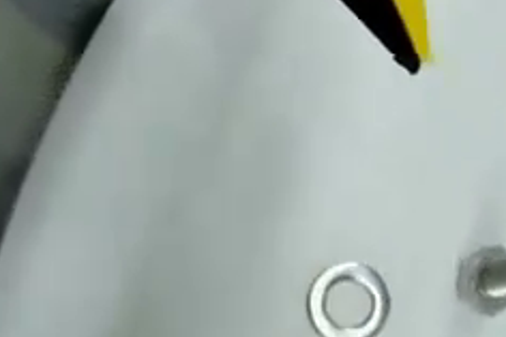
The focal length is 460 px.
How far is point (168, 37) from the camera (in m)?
0.209
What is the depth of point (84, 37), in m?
0.214
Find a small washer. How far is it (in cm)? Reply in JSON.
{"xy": [352, 273], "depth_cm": 19.2}
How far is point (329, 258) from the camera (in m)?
0.194
